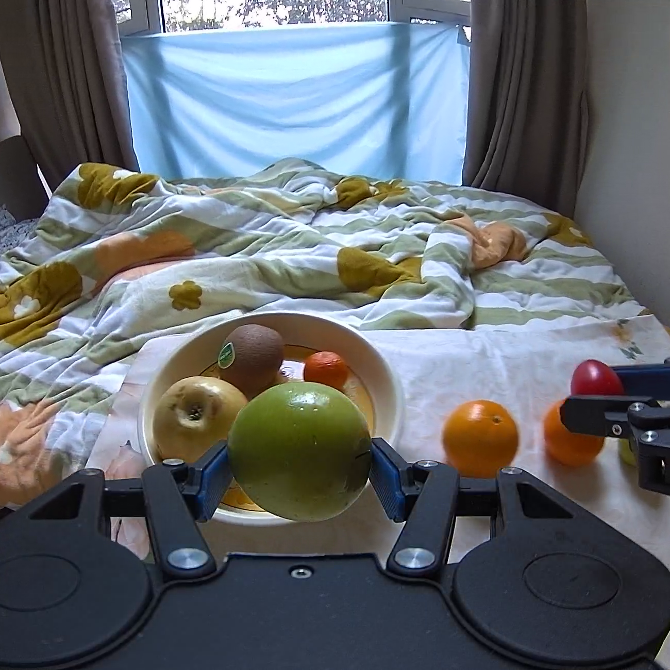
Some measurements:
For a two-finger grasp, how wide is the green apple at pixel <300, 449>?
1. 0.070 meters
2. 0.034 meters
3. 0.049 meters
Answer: 3
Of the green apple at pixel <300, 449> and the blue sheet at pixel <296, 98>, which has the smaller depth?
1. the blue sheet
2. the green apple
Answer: 2
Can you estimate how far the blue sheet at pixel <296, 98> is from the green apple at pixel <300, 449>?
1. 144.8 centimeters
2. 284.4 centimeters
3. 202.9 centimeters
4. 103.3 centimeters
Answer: 1
